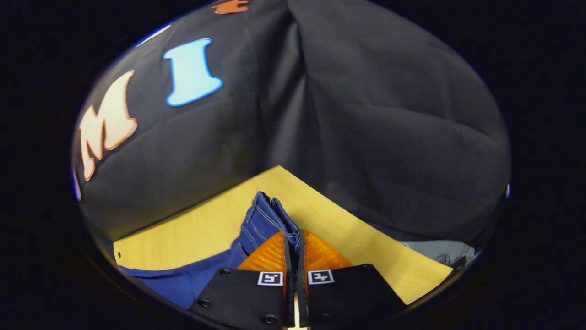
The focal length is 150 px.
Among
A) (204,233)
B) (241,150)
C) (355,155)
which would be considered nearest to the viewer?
(204,233)

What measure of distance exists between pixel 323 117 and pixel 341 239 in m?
0.64

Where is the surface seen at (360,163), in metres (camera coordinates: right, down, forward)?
(0.345, -0.031, 0.700)

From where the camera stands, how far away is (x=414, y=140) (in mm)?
442

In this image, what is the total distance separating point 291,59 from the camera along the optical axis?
50.9 centimetres

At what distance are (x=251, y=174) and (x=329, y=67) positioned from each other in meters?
0.67

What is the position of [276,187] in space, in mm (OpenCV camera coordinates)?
(-62, 79, 529)

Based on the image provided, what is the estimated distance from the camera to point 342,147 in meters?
0.73

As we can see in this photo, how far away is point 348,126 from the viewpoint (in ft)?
2.12

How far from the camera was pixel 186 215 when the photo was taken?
0.44m

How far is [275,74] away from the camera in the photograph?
0.50 meters

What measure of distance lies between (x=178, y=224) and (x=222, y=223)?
0.22 m

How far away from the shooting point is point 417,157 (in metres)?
0.46

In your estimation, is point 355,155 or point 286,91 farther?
point 355,155

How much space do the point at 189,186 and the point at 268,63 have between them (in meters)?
0.62

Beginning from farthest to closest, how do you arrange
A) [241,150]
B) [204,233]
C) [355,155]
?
[355,155], [241,150], [204,233]

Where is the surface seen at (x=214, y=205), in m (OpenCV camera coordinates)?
(-0.301, 0.159, 0.482)

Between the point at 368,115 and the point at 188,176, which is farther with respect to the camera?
the point at 368,115

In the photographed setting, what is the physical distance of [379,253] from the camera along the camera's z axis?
238mm

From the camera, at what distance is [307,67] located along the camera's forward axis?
1.888 feet

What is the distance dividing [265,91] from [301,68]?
280 millimetres

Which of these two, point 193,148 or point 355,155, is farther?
point 355,155

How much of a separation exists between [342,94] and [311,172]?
52.2cm
